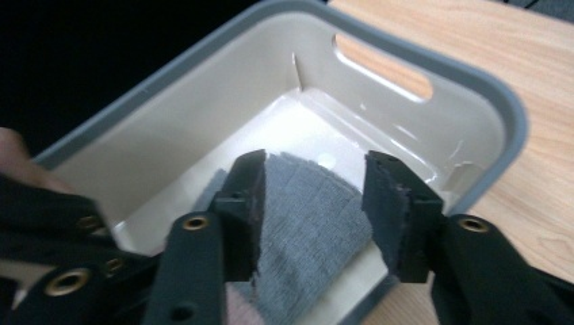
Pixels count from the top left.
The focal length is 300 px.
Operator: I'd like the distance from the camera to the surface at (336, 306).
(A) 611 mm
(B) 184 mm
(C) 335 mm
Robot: (B)
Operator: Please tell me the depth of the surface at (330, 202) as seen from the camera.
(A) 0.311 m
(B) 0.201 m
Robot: (B)
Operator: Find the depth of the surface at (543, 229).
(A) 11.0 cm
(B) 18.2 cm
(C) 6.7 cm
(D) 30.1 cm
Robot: (B)
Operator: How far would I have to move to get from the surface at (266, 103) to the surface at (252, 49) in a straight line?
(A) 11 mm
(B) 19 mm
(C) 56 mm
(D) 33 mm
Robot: (C)
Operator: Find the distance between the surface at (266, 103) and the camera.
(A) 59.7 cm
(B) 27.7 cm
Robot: (B)
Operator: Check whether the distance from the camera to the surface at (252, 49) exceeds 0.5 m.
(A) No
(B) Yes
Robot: (A)
